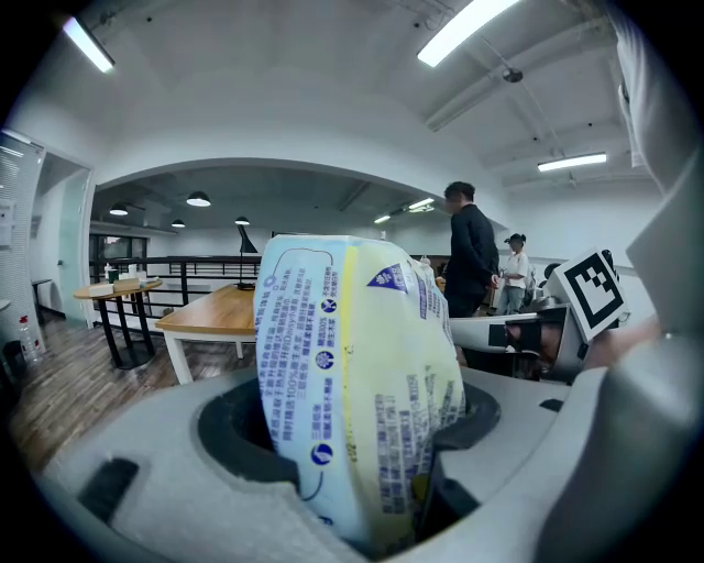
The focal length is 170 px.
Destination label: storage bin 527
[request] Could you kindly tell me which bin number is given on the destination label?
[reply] The label gives bin number 527.
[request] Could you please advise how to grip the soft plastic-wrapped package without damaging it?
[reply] Gently, with light, even pressure
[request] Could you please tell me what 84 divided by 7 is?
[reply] 12
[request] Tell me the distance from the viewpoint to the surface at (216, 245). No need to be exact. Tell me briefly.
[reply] Estimated at 5.5m.
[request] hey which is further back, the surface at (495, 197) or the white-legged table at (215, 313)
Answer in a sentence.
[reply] I think the surface at (495, 197).
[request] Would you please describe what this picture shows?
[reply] A gripper's view of a blue and pale yellow plastic package up close, in a bright room with wooden tables, ceiling lights and people standing in the background.
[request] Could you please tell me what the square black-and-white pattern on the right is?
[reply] A fiducial marker
